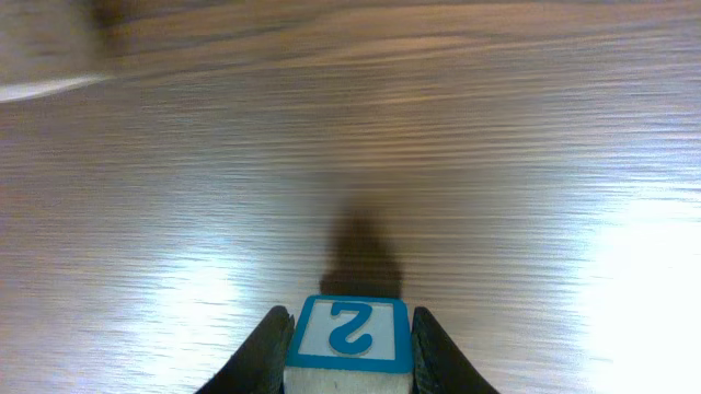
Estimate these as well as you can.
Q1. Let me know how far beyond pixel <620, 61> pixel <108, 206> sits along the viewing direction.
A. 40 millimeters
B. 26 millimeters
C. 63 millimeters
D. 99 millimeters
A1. A. 40 millimeters

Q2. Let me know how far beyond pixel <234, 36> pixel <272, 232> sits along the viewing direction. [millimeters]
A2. 20 millimeters

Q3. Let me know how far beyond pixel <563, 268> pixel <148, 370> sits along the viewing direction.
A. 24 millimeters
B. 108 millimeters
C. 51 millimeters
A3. C. 51 millimeters

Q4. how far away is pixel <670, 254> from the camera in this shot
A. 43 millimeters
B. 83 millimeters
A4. B. 83 millimeters

